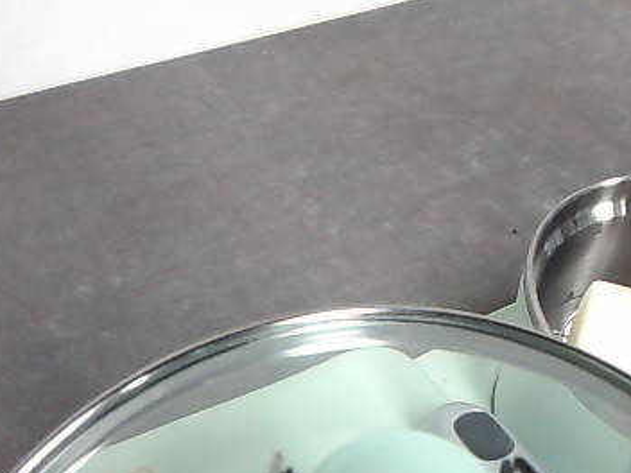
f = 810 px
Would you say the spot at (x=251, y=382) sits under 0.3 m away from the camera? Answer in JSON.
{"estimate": true}
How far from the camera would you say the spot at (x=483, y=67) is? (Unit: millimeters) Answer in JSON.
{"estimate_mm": 679}
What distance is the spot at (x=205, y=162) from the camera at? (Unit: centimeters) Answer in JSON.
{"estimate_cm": 59.1}
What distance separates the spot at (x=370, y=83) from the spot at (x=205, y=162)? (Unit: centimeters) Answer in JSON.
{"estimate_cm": 15.6}
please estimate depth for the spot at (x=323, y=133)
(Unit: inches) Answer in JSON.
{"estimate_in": 24.1}
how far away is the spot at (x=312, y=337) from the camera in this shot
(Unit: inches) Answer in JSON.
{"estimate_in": 7.9}
